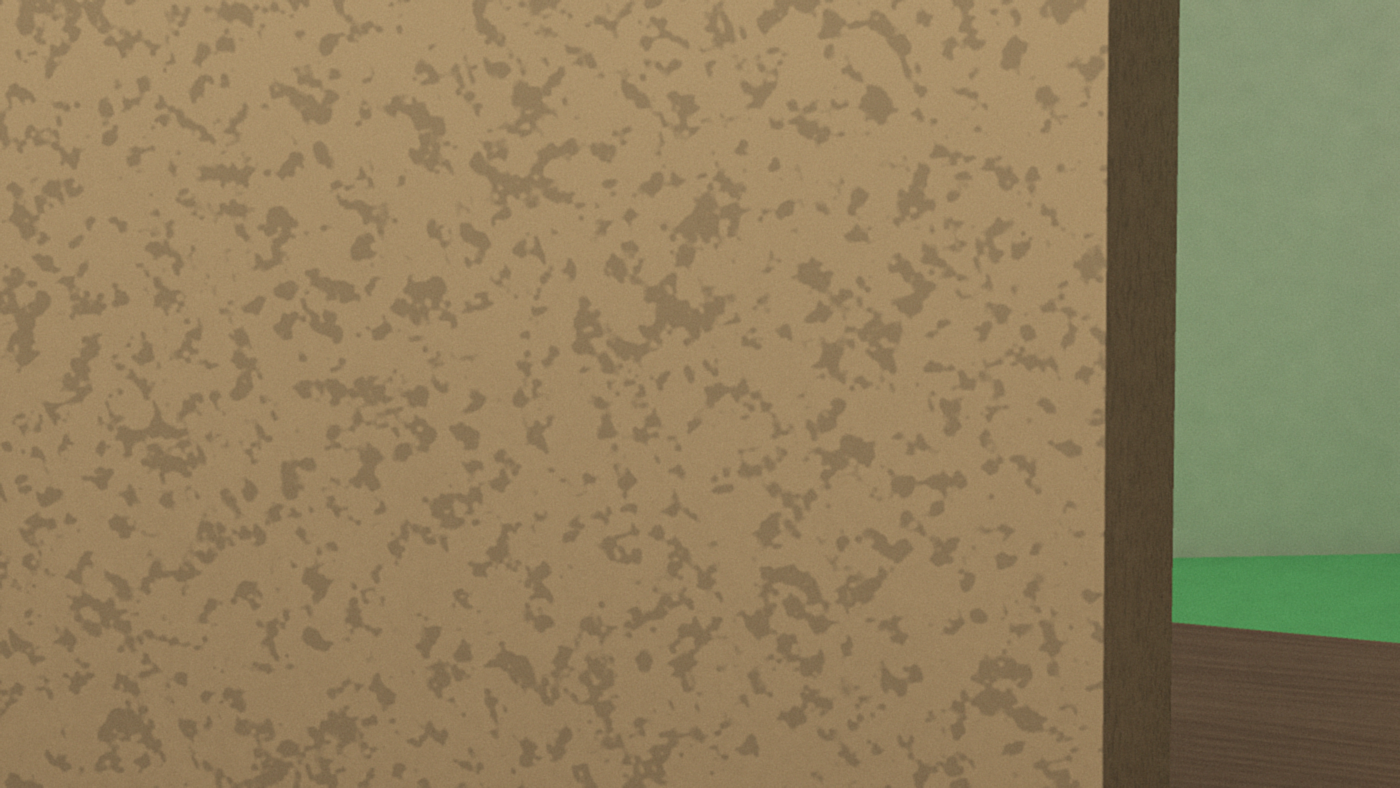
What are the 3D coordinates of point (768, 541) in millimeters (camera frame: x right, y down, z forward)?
(8, 17, 320)

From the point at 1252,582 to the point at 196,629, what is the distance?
360.6 cm

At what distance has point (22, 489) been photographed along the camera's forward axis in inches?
13.27

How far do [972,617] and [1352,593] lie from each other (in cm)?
356.8

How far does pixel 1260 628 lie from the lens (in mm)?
3611

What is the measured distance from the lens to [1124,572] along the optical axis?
0.367 metres

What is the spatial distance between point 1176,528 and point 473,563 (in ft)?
12.192

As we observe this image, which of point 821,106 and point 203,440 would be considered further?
point 203,440

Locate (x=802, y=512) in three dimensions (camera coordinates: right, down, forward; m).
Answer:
(0.012, 0.014, 0.318)

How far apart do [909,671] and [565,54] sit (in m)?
0.082

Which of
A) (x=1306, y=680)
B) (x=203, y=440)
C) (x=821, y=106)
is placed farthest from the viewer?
(x=1306, y=680)

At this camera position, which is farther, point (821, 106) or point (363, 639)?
point (363, 639)

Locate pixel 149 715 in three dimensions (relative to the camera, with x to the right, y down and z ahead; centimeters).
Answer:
(-6.8, 4.0, 34.0)

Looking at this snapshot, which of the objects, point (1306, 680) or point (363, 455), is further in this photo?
point (1306, 680)

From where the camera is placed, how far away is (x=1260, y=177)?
3870 millimetres

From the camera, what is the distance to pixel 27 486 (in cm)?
33.7

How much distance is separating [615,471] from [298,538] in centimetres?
4.1

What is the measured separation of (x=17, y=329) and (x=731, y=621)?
0.309ft

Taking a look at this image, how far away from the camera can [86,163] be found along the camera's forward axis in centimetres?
32.7

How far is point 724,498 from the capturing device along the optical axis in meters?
0.320

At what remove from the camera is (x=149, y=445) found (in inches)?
13.09

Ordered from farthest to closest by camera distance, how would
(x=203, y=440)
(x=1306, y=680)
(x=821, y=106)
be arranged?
(x=1306, y=680) → (x=203, y=440) → (x=821, y=106)

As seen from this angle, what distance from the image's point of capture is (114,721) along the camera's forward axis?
341 millimetres
